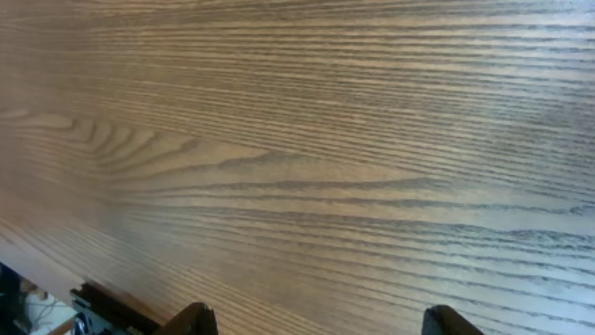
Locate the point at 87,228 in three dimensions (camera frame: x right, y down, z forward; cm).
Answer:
(-22.8, 6.6, 48.7)

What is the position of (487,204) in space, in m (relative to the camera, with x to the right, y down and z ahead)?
(0.092, 0.018, 0.208)

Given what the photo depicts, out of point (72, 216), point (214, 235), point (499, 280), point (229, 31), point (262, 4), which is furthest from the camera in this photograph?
point (72, 216)

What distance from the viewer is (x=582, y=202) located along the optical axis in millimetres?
182

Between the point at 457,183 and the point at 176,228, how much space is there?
25.0 centimetres

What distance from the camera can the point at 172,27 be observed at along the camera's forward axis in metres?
0.312

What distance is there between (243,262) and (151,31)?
185 mm

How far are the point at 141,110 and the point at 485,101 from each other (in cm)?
27.0

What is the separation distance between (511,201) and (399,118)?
0.067 m

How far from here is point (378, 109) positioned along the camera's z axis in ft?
0.753

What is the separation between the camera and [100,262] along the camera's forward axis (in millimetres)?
493

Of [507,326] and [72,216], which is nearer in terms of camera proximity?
[507,326]

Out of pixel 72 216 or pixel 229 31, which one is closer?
pixel 229 31

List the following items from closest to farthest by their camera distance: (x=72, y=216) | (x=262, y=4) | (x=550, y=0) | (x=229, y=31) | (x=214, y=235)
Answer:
(x=550, y=0)
(x=262, y=4)
(x=229, y=31)
(x=214, y=235)
(x=72, y=216)

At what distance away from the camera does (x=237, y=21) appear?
27.3cm

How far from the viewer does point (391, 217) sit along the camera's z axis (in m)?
0.244

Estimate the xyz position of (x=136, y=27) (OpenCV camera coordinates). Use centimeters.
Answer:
(-12.2, -10.6, 33.7)

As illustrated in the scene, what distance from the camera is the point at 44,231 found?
57.1 cm

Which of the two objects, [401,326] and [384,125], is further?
[401,326]

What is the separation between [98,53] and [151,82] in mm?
73

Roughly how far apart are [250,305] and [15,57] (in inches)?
14.66

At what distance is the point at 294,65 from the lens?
0.840 ft

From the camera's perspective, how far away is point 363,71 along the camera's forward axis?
0.752 ft
